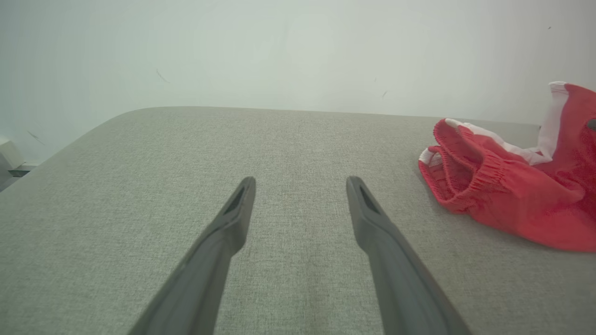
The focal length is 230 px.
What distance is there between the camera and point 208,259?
0.220 feet

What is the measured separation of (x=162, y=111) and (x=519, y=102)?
951 mm

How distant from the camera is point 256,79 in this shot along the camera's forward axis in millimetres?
591

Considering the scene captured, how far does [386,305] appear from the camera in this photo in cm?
6.7

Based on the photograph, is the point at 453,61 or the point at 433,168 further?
the point at 453,61

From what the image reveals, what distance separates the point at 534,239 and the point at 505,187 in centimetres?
6.1

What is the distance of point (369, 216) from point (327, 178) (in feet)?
0.582

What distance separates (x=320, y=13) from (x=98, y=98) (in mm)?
637

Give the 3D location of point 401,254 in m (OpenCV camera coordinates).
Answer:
(0.032, 0.024, 0.069)

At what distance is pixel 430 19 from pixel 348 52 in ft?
0.687

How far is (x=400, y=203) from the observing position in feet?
0.778

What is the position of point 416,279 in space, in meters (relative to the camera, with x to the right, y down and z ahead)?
(0.034, 0.029, 0.062)

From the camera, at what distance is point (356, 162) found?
289 millimetres

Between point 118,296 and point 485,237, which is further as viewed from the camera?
point 485,237

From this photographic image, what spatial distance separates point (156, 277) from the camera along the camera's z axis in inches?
6.68

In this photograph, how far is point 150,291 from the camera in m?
0.162

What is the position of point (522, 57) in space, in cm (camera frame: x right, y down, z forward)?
(60.6, -32.6, 56.2)

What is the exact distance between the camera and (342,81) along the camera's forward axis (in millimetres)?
599

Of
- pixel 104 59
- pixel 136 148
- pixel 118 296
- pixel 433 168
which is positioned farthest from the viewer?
pixel 104 59

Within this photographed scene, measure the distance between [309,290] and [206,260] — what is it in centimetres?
12.6

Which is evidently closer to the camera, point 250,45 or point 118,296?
point 118,296

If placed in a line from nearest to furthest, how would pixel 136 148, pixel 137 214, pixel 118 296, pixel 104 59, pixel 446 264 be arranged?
pixel 118 296
pixel 446 264
pixel 137 214
pixel 136 148
pixel 104 59

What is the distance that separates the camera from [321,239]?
0.201m
